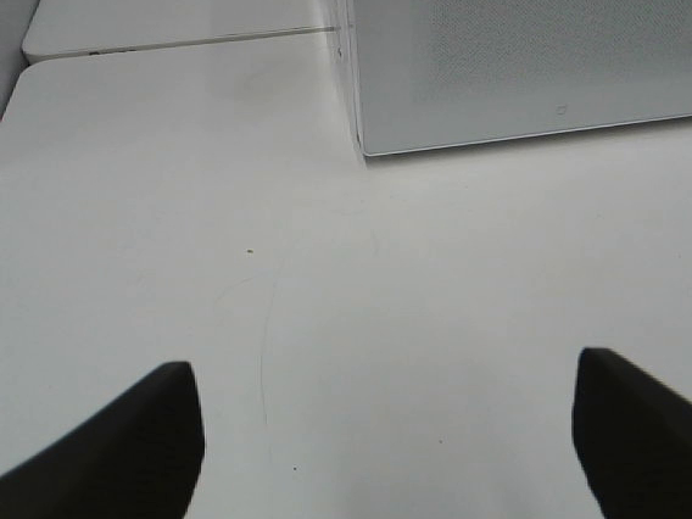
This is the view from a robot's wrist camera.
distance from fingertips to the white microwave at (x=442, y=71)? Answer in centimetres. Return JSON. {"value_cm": 40.2}
